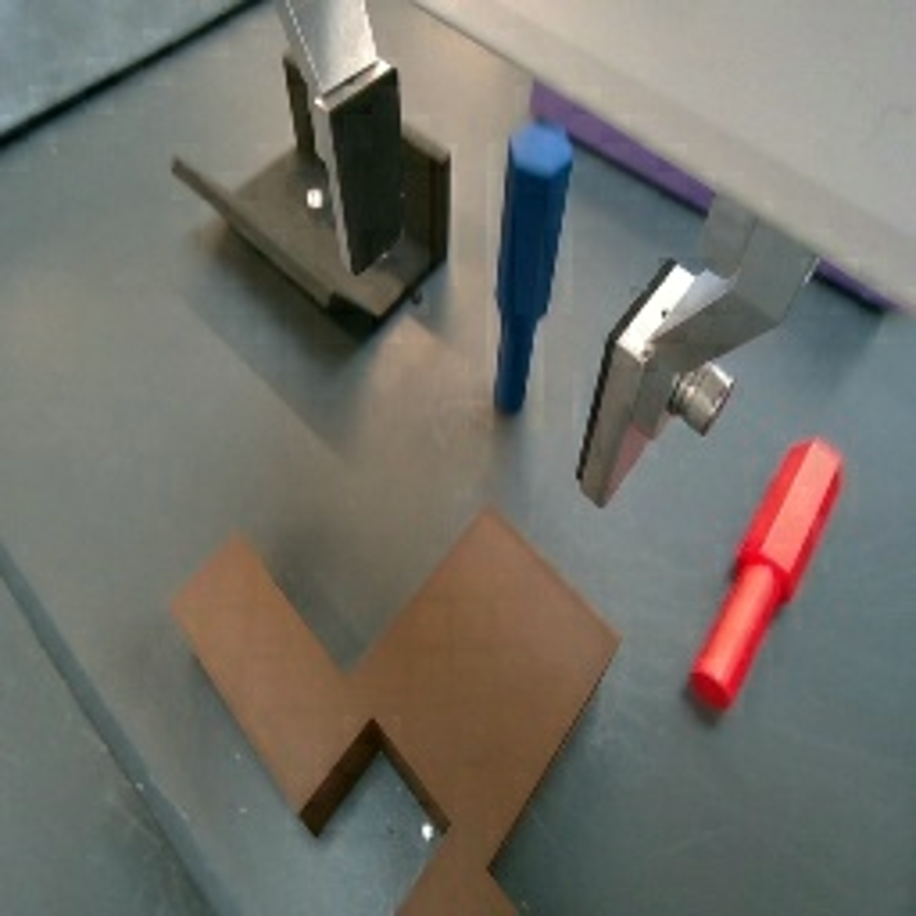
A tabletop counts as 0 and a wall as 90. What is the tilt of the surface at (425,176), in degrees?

roughly 89 degrees

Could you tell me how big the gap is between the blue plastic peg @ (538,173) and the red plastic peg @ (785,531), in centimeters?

roughly 9.9 centimeters

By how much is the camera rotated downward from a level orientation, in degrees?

roughly 55 degrees

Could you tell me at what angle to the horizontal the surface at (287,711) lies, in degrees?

roughly 1 degree

